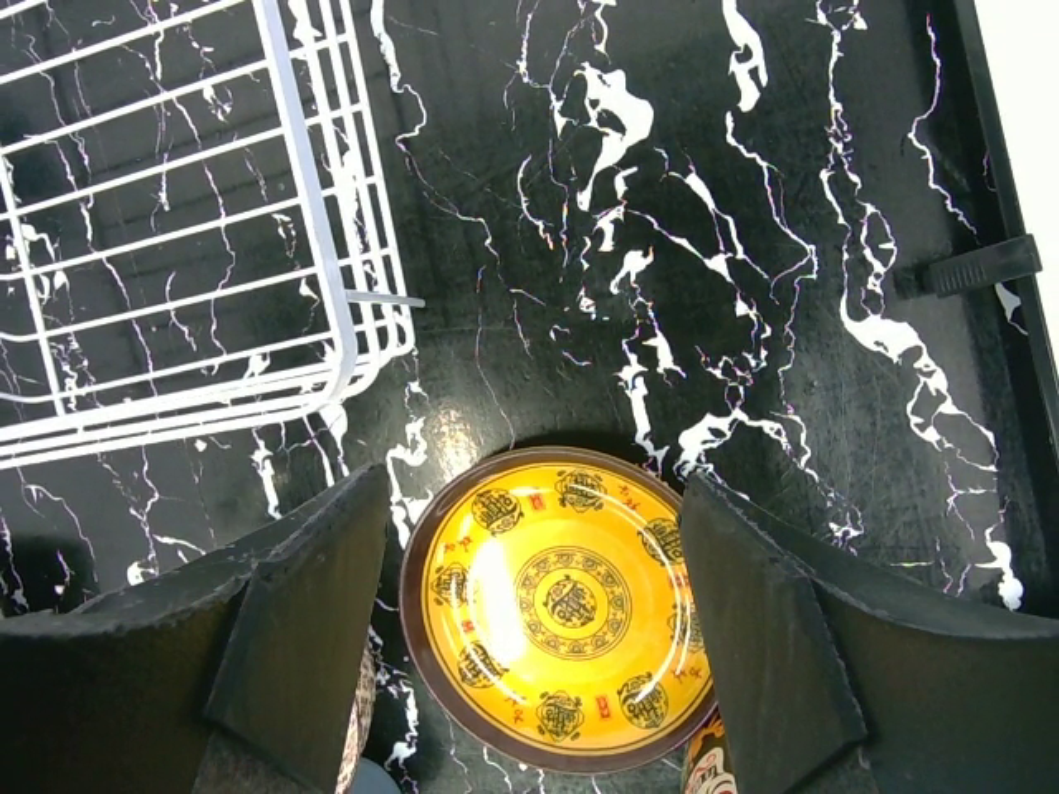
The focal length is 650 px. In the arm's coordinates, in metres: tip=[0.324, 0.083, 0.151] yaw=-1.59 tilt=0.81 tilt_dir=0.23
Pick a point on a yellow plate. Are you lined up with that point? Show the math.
Yellow plate: at (550, 619)
Spot straight below the gripper: (611, 419)
Error right in the picture ≈ -0.027 m
Error up in the picture ≈ -0.094 m
Picture right, in the arm's axes = (cos(yaw), sin(yaw)) = (cos(-1.59), sin(-1.59)) = (-0.019, -1.000)
Picture up, in the arm's axes = (-sin(yaw), cos(yaw)) = (1.000, -0.019)
Move = error right × picture right + error up × picture up = -0.027 × (-0.019, -1.000) + (-0.094) × (1.000, -0.019) = (-0.093, 0.029) m
Goal = tip + move = (0.324, 0.083) + (-0.093, 0.029) = (0.231, 0.112) m
Distance to move = √((-0.093)² + 0.029²) = 0.097 m
Lined up (within 0.02 m)? 0.097 ≥ 0.02, so no
